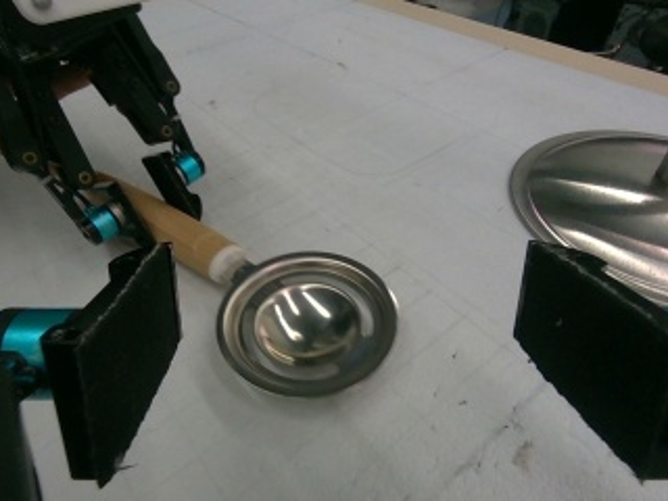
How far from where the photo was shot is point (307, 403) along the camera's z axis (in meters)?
0.169

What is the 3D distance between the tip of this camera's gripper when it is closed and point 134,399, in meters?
0.054

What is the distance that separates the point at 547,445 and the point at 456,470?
33 mm

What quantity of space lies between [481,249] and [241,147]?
0.166 meters

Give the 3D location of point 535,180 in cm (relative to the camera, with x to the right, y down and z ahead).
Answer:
(11.2, -3.9, 26.1)

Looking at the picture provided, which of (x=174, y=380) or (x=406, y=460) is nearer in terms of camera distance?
(x=406, y=460)

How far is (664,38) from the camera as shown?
96.4 centimetres

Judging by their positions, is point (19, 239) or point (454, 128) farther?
point (454, 128)

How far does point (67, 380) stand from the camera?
0.205ft

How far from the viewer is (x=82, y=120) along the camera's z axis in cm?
33.2

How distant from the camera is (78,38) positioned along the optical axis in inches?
6.90

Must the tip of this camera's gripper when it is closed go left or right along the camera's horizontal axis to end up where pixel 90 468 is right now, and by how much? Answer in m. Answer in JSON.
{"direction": "left", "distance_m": 0.037}

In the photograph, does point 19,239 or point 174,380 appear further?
point 19,239

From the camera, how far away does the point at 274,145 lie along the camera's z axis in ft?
0.983

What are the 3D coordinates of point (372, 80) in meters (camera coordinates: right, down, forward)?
(0.030, -0.138, 0.369)

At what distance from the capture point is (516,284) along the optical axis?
0.211 metres

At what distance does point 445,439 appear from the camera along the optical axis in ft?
0.527

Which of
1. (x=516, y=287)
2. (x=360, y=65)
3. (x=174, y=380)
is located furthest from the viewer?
(x=360, y=65)

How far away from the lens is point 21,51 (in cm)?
16.4

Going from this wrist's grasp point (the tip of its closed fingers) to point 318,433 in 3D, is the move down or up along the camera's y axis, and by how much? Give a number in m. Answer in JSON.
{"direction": "down", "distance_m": 0.059}

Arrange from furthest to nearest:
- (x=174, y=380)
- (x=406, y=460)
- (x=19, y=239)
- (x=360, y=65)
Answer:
(x=360, y=65) > (x=19, y=239) > (x=174, y=380) > (x=406, y=460)

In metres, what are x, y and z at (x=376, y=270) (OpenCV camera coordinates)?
(0.020, 0.009, 0.218)

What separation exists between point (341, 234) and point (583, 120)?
0.649ft

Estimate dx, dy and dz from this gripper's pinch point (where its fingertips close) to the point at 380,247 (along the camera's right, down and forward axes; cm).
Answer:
(2.3, -0.8, 11.7)

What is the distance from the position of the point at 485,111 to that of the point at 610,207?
121 millimetres

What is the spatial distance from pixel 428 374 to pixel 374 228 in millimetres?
87

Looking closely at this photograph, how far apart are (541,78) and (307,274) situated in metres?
0.281
